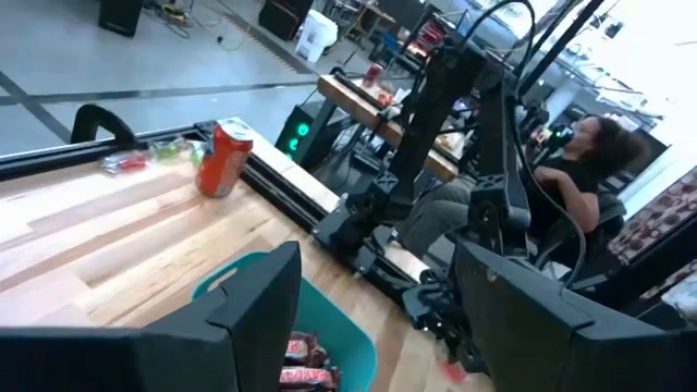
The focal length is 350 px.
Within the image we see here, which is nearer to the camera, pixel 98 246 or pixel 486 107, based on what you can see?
pixel 98 246

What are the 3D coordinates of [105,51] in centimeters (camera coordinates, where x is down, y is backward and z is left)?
(-105.4, -249.9, 175.8)

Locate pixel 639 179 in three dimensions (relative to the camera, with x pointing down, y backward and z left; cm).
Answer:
(-22.4, -394.2, -326.8)

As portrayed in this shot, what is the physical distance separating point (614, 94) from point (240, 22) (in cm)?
506.4

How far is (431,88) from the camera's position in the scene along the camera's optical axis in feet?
1.76

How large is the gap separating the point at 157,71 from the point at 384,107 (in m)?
1.97

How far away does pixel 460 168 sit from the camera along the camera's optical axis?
5.744 ft

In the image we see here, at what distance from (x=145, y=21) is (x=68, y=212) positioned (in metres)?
3.65

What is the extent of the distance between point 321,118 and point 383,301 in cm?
132.4

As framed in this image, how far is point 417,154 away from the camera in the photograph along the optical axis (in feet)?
1.87

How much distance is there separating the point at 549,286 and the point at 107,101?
257.5 centimetres

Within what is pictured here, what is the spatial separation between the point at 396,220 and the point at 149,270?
14.74 inches

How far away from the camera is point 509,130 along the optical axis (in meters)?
0.46

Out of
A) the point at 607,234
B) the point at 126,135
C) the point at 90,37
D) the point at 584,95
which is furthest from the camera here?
the point at 584,95

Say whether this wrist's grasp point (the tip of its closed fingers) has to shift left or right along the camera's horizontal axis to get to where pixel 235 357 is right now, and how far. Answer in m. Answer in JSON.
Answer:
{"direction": "left", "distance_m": 0.029}

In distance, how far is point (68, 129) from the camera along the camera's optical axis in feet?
5.74

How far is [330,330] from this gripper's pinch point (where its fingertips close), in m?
0.38

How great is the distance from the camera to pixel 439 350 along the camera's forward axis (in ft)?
2.01

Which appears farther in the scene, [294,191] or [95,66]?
[95,66]

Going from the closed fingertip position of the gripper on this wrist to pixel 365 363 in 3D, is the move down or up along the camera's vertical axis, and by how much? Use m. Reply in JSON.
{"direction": "down", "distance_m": 0.178}

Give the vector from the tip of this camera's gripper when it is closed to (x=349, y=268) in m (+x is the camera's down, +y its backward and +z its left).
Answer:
(0.108, -0.539, 0.013)

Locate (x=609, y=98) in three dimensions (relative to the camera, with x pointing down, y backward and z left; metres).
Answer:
(-1.280, -4.451, -3.299)

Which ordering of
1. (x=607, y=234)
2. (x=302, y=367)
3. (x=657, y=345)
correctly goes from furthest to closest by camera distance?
(x=607, y=234) → (x=302, y=367) → (x=657, y=345)

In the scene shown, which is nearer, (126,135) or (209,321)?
(209,321)

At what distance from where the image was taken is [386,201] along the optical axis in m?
0.58

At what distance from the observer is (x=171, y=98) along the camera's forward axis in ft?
8.19

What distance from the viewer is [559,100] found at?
4.67 metres
